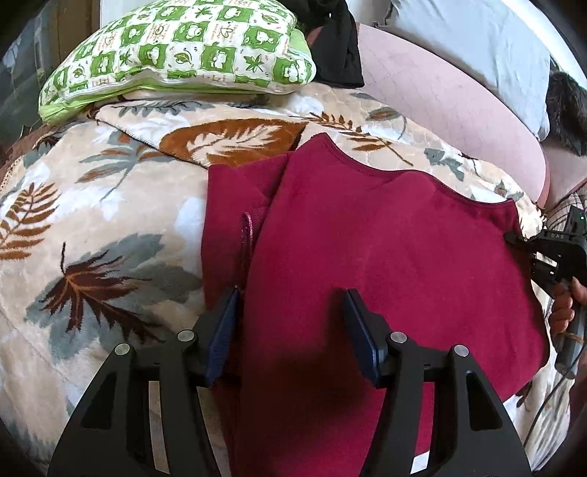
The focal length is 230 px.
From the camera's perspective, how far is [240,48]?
0.652 feet

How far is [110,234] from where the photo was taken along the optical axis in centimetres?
14.4

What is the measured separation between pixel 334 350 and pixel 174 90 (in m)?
0.36

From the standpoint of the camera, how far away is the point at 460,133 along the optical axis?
32.3cm

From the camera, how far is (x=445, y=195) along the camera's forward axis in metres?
0.20

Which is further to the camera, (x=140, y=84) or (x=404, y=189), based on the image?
(x=140, y=84)

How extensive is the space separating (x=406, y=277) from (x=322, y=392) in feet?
0.30

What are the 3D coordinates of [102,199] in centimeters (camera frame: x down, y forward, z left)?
(-4.1, 16.1, 18.4)

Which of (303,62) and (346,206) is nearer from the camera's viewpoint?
(346,206)

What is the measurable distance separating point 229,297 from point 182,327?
0.04m

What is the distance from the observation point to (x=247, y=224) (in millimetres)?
142

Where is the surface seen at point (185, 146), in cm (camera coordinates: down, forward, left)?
(-9.8, 20.1, 10.9)

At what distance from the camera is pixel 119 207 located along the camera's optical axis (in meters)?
0.16

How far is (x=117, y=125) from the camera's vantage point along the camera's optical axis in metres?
0.21

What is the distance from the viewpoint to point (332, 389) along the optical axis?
96 millimetres

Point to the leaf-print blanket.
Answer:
(92,220)

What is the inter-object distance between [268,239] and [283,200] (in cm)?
3.4
